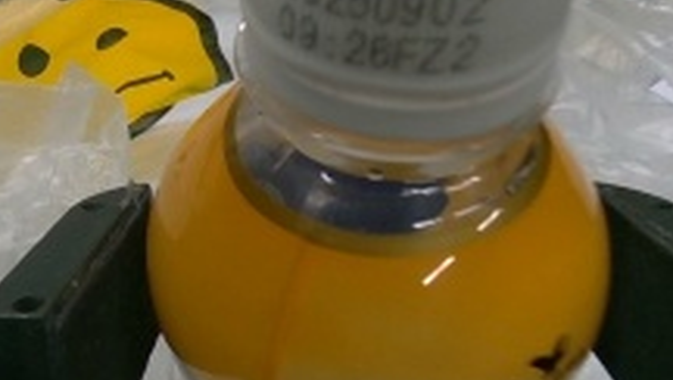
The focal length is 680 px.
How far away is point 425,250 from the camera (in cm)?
6.5

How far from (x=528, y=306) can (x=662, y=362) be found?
2.5 cm

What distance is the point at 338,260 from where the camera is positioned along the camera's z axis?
6.5 centimetres

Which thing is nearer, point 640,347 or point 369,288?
point 369,288

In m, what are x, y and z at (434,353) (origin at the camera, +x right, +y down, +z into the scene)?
(0.009, 0.016, 0.065)

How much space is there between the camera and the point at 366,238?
64 millimetres

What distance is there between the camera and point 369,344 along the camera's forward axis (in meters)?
0.064

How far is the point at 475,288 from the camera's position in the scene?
6.6 cm

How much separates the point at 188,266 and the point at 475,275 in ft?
0.099

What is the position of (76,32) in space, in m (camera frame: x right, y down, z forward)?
(-0.085, -0.051, 0.216)

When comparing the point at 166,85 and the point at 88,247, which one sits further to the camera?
the point at 166,85

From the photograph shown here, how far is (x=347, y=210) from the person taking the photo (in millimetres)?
64

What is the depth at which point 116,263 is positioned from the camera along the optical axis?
7.8 cm

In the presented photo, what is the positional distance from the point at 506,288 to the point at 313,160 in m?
0.023

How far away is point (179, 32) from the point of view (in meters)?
0.231

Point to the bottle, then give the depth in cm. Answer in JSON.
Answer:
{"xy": [372, 285], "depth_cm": 6.4}

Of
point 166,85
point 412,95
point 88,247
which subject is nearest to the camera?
point 412,95
